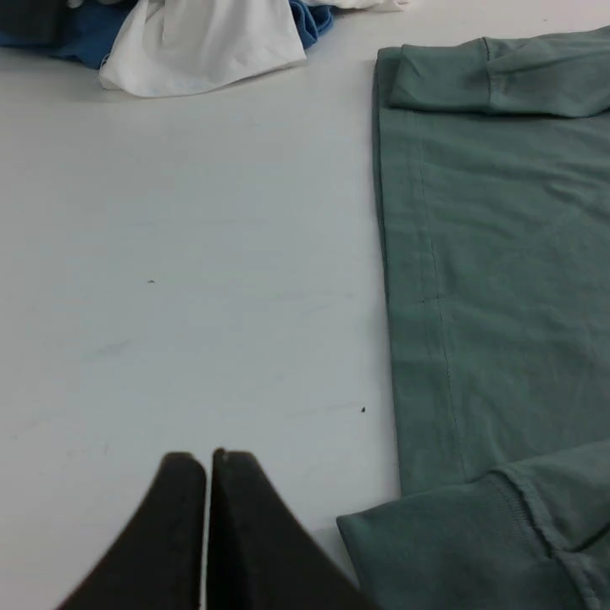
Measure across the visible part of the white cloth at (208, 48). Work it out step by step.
Physical size ≈ 13.4 cm
Opposite edges: (113, 48), (302, 48)
Apparent size = 302 - 113 = 189 px
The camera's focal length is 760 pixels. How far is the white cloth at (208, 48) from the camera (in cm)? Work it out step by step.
Depth = focal length * physical size / apparent size = 760 * 13.4 / 189 = 53.9 cm
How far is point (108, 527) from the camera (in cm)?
26.7
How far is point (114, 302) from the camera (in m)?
0.365
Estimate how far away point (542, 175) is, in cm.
40.4
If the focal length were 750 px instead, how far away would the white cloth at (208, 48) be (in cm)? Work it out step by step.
Depth = focal length * physical size / apparent size = 750 * 13.4 / 189 = 53.2 cm
